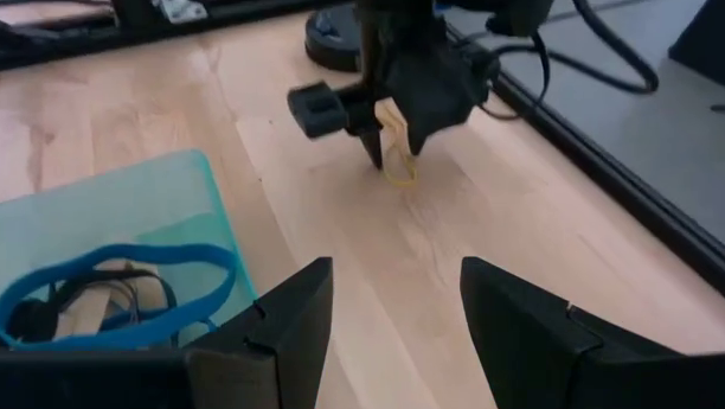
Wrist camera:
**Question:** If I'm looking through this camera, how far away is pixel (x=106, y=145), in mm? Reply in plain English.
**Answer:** In camera coordinates, pixel (x=106, y=145) has a depth of 390 millimetres.

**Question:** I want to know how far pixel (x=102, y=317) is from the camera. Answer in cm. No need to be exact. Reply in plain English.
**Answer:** The camera sees pixel (x=102, y=317) at a depth of 25 centimetres.

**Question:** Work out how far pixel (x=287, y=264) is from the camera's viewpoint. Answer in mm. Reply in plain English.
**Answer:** Pixel (x=287, y=264) sits 312 millimetres from the camera.

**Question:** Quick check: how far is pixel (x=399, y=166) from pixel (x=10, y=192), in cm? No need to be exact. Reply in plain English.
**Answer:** Between pixel (x=399, y=166) and pixel (x=10, y=192), the distance is 37 centimetres.

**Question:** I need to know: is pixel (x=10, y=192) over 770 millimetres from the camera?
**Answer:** No.

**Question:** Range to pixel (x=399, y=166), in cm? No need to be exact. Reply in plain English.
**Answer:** Relative to the camera, pixel (x=399, y=166) sits at a depth of 38 centimetres.

